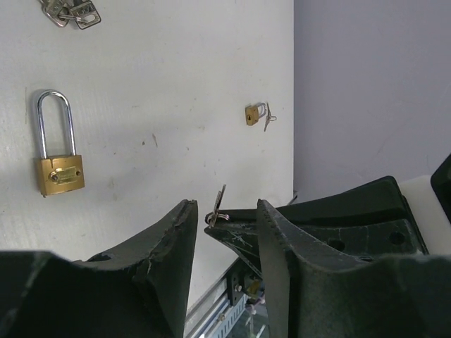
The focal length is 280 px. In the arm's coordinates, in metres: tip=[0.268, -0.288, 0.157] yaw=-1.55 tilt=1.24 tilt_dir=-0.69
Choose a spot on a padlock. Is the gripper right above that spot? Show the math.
Padlock: pixel (60, 172)
Where the gripper would land: (79, 188)
Error right in the picture ≈ -0.016 m
Error up in the picture ≈ 0.013 m
Picture right, in the arm's axes = (cos(yaw), sin(yaw)) = (cos(-1.55), sin(-1.55)) = (0.021, -1.000)
Picture up, in the arm's axes = (-sin(yaw), cos(yaw)) = (1.000, 0.021)
Move = error right × picture right + error up × picture up = -0.016 × (0.021, -1.000) + 0.013 × (1.000, 0.021) = (0.013, 0.016) m
New position = tip + move = (0.268, -0.288) + (0.013, 0.016) = (0.281, -0.272) m
Distance to move = √(0.013² + 0.016²) = 0.021 m
Lined up (within 0.02 m)? 0.021 ≥ 0.02, so no
